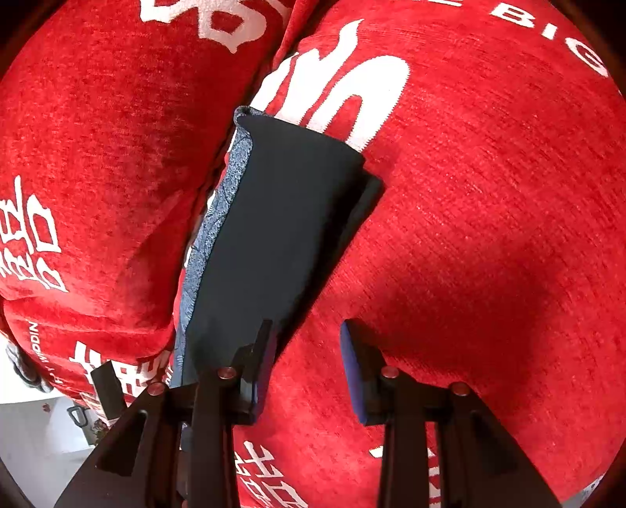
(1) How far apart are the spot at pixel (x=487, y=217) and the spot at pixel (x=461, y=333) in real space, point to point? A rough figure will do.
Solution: 5 cm
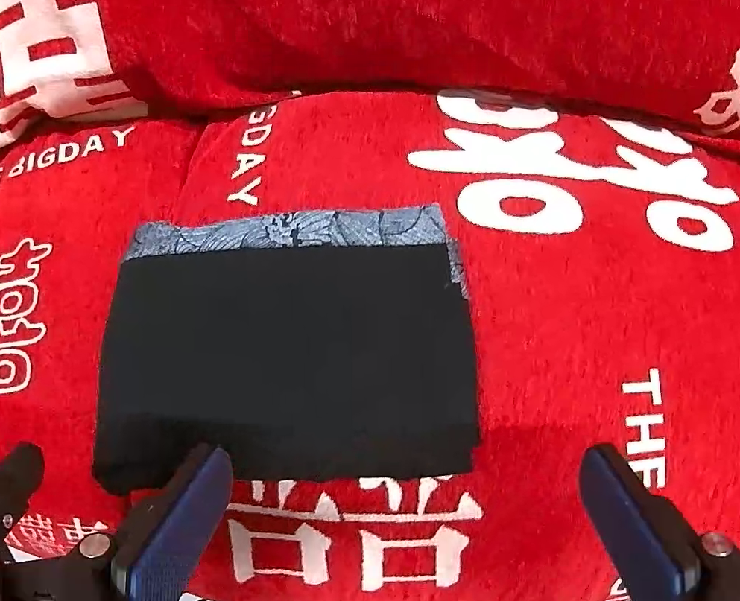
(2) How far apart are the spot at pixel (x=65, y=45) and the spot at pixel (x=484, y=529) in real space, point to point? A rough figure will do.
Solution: 61 cm
